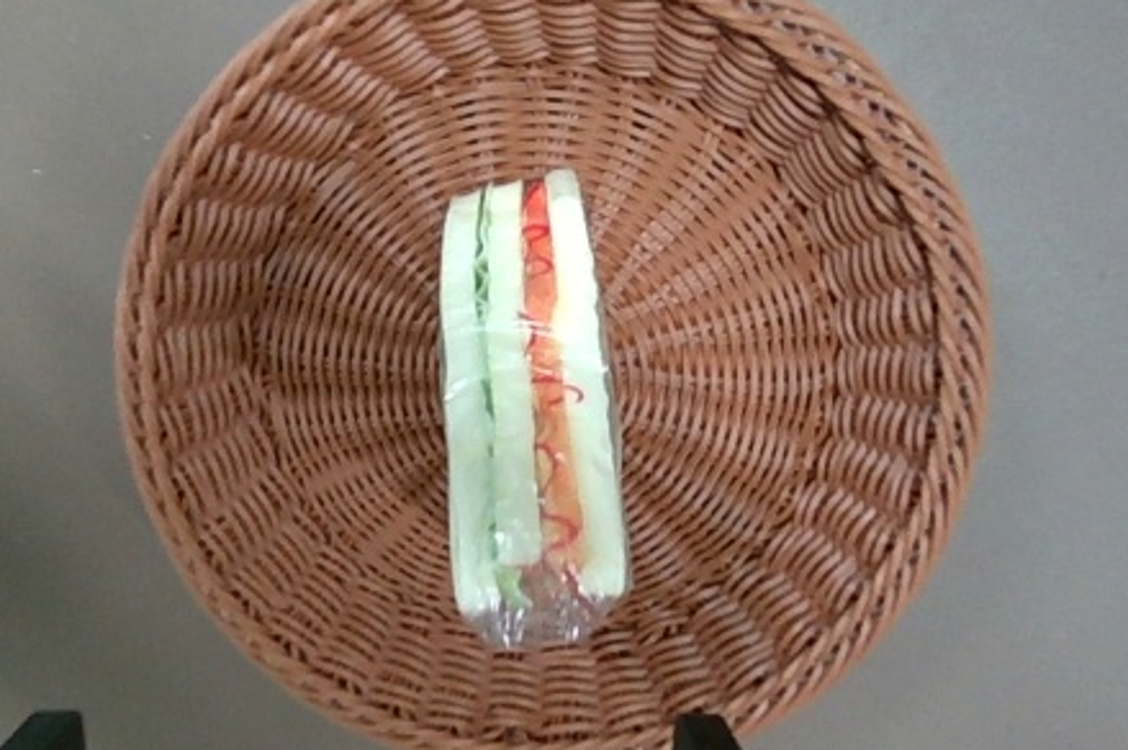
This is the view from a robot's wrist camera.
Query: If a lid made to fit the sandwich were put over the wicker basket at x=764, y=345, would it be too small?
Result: yes
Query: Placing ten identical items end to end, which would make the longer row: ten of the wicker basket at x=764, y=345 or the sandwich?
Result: the wicker basket
